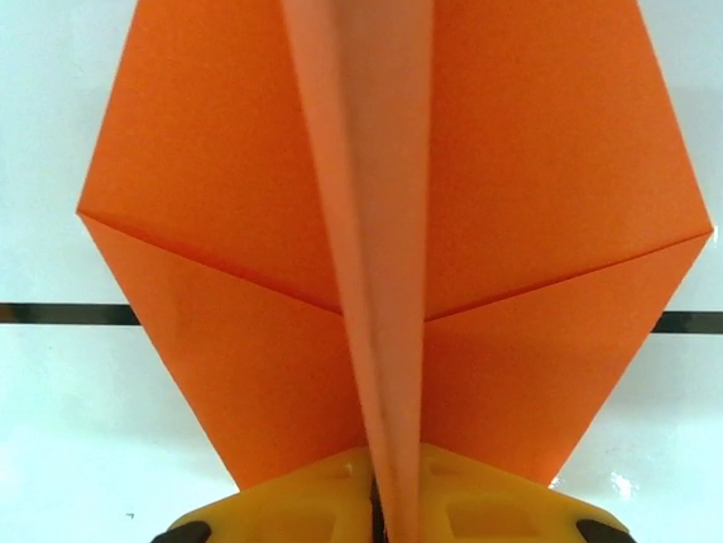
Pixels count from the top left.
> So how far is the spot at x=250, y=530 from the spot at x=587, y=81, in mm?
77mm
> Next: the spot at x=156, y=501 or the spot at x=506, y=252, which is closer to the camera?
The spot at x=506, y=252
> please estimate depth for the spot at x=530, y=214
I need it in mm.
76mm
